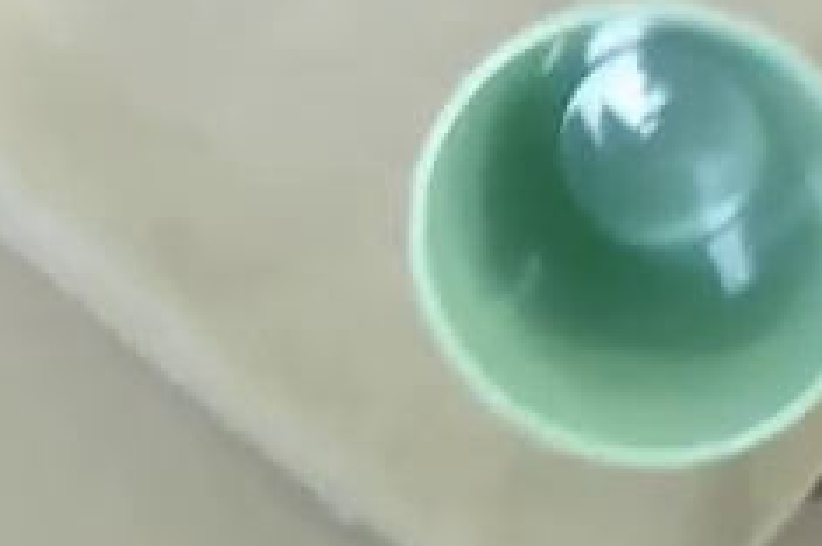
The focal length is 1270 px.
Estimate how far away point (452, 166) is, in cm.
24.2
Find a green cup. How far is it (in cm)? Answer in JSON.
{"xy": [648, 194], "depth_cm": 37.4}
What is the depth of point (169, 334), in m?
0.413
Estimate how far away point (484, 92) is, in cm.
23.4
